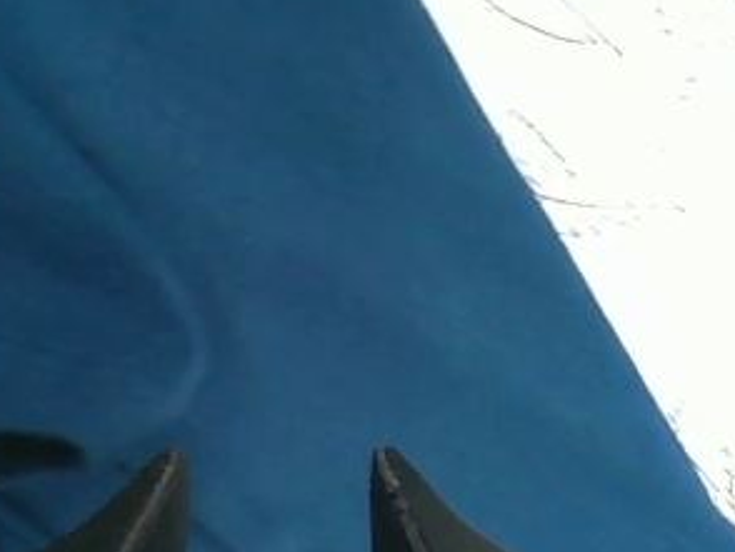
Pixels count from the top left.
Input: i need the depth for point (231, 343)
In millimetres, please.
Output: 184
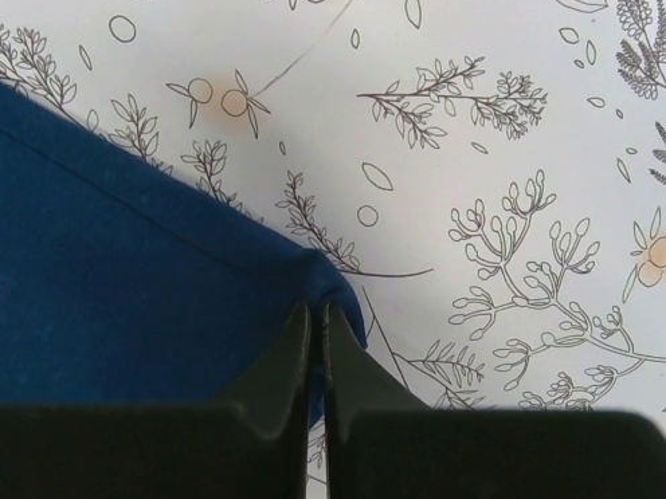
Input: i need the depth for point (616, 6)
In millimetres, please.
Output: 151
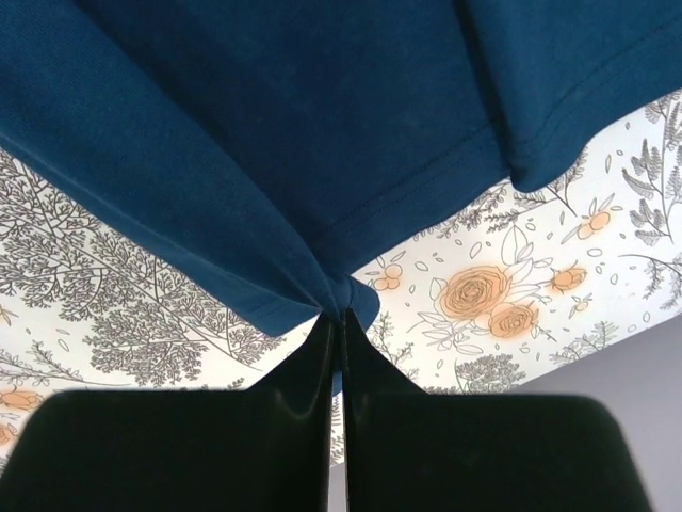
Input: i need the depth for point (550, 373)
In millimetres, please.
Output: 305
